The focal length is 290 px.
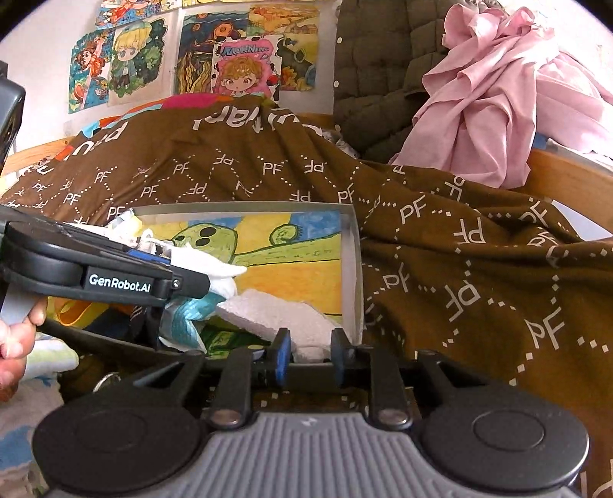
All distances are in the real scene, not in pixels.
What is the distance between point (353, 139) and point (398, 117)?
0.451 ft

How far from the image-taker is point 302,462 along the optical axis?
0.04 meters

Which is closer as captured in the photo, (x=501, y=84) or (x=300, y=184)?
(x=501, y=84)

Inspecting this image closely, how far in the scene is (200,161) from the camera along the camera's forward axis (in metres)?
0.45

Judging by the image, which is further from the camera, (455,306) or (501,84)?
(501,84)

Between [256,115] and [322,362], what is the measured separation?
512 mm

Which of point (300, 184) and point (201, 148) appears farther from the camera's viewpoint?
point (201, 148)

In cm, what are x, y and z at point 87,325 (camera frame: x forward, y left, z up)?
(19.0, 19.8, -5.2)

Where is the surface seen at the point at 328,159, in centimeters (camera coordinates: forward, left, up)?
(42.3, -2.8, 16.6)

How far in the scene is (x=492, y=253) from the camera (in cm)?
17.7

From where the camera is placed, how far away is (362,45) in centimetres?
52.9

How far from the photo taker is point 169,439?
0.04 meters

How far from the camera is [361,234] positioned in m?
0.32

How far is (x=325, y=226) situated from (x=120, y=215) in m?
0.31

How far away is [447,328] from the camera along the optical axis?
184 millimetres

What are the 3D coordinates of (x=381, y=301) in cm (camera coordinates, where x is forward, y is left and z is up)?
(21.5, -5.5, -2.8)

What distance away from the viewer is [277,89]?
0.85 m

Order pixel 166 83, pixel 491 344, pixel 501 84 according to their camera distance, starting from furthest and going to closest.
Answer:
pixel 166 83 → pixel 501 84 → pixel 491 344

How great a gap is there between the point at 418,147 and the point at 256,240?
9.65 inches

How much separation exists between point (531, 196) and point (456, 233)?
8.9cm

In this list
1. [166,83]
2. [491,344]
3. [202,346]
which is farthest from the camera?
[166,83]

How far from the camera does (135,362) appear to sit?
0.16 m

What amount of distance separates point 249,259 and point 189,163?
27.2 cm
